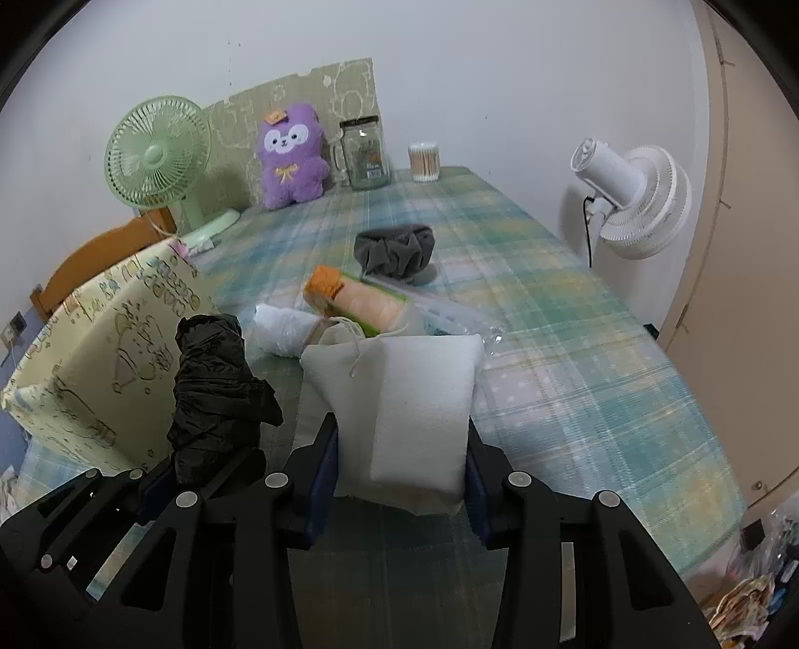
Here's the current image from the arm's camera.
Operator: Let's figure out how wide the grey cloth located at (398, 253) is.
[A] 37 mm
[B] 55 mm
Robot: [A]
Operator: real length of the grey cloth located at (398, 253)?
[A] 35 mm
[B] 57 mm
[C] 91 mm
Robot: [B]
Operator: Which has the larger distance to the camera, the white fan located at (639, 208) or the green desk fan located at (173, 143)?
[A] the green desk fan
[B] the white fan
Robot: [B]
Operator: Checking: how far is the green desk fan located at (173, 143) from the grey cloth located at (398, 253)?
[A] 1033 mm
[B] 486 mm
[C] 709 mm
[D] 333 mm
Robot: [B]
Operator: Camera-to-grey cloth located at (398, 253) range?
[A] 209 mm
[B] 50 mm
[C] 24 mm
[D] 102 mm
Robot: [A]
